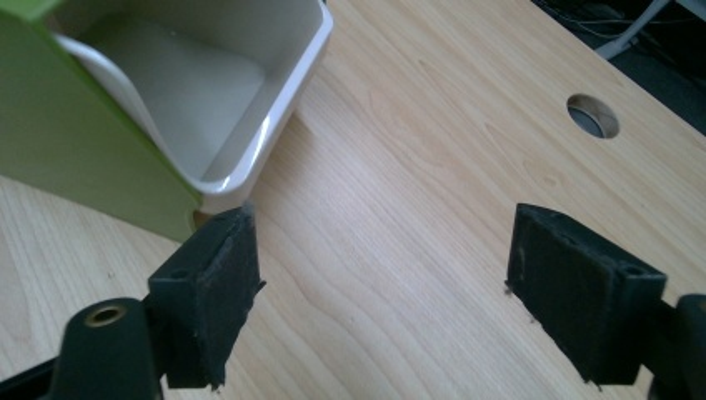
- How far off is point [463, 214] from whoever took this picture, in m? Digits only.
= 0.234
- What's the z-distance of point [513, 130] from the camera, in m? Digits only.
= 0.279
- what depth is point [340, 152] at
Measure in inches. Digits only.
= 9.2
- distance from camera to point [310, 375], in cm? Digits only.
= 17.3
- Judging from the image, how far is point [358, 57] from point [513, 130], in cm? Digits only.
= 13.2
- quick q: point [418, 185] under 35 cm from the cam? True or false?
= true
